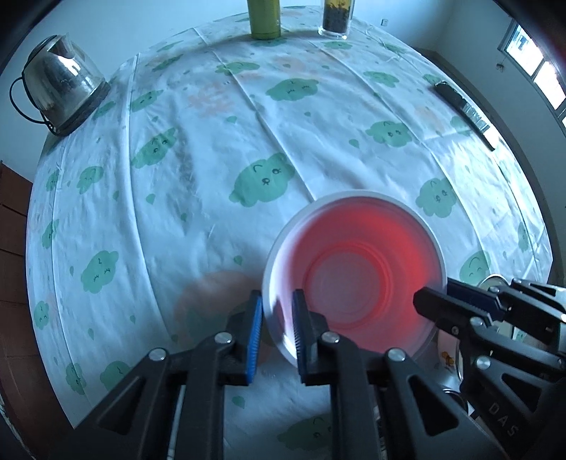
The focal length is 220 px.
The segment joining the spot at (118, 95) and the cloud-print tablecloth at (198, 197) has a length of 34 centimetres.
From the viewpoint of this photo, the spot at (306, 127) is 21 centimetres away.
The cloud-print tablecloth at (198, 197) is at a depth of 19 centimetres.
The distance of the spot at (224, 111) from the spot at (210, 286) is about 20 centimetres.
